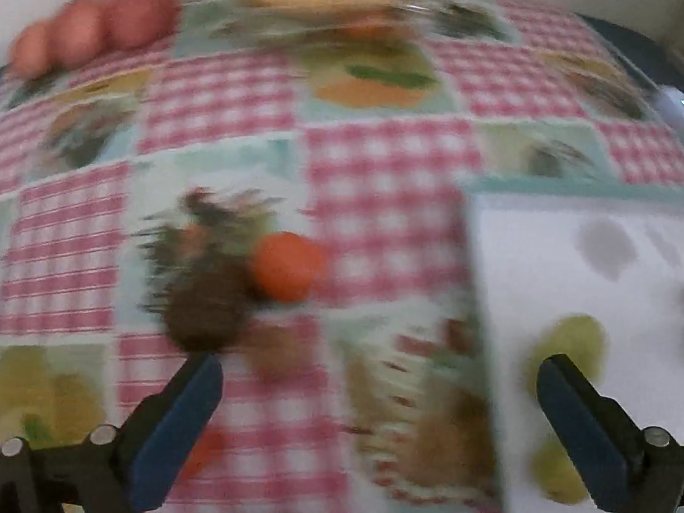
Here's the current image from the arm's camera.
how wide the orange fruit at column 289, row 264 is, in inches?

1.3 in

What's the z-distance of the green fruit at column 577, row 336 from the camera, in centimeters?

16.2 cm

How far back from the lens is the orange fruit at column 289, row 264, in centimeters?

17.6 cm

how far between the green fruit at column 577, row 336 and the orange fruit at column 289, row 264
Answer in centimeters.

14.4 cm

